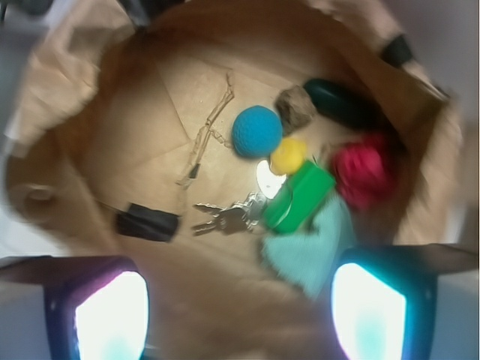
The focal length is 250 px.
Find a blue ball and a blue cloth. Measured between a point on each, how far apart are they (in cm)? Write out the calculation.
Blue ball: pixel (257, 131), depth ≈ 19.3 cm
Blue cloth: pixel (312, 248), depth ≈ 19.4 cm
Gap in the image plane ≈ 10.2 cm
Depth gap = 19.4 - 19.3 = 0.1 cm
Distance = sqrt(gap in the image plane^2 + depth gap^2) = sqrt(10.2^2 + 0.1^2) = 10.2 cm
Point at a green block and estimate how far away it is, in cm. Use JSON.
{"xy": [298, 196], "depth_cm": 20.1}
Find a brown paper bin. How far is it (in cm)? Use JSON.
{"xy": [90, 149], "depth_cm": 21.1}
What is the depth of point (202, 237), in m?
0.22
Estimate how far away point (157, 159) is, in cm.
21.7
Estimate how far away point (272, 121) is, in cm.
19.6
